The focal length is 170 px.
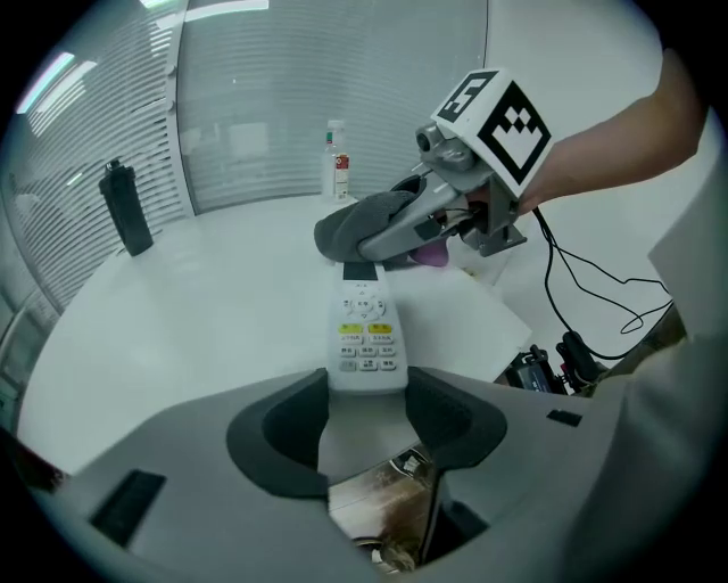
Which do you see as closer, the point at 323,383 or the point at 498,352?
the point at 323,383

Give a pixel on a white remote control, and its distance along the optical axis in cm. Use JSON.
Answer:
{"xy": [364, 331], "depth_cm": 10.9}

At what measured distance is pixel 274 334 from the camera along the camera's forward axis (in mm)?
133

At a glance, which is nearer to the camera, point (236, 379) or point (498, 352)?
point (236, 379)

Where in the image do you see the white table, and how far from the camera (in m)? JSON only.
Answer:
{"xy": [206, 297], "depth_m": 0.151}

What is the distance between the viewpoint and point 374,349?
0.10 m

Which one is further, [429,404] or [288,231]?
[288,231]

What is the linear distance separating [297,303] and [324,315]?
0.03 metres

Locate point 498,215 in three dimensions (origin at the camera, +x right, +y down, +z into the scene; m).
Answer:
(0.120, -0.068, 0.125)

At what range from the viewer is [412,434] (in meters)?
0.09

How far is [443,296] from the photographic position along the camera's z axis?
19.3cm

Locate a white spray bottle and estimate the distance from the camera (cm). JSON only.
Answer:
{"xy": [338, 161], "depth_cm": 38.3}

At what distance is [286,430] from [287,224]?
1.143 feet

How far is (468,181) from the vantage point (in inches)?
4.32

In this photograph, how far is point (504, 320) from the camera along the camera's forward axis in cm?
17.7

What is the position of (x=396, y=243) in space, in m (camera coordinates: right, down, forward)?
(0.028, -0.045, 0.156)

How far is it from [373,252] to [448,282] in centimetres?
11.5

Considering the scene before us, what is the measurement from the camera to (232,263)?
0.20 meters

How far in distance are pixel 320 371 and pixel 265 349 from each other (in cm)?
6.3

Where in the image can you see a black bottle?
(126, 208)

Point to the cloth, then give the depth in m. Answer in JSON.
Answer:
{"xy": [358, 227], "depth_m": 0.154}

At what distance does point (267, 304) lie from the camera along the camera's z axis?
15.6 centimetres
